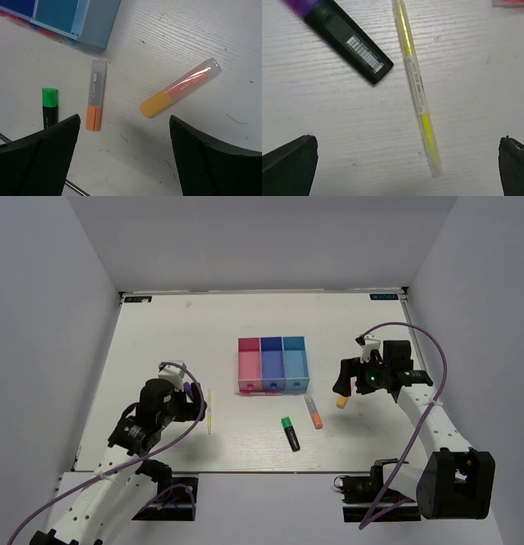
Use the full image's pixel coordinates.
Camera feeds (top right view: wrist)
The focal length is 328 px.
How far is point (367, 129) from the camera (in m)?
0.26
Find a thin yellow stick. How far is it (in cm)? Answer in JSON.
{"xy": [416, 84], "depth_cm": 26.8}
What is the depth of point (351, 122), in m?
0.26
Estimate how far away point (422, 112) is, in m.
0.27
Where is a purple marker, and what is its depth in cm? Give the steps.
Location: (332, 25)
Edges: (322, 38), (345, 13)
Apparent size = √((345 − 322)² + (38 − 13)²) = 34 px
True size ≈ 2.6 cm
Depth = focal length × true size / apparent size = 328 × 2.6 / 34 = 25.1 cm
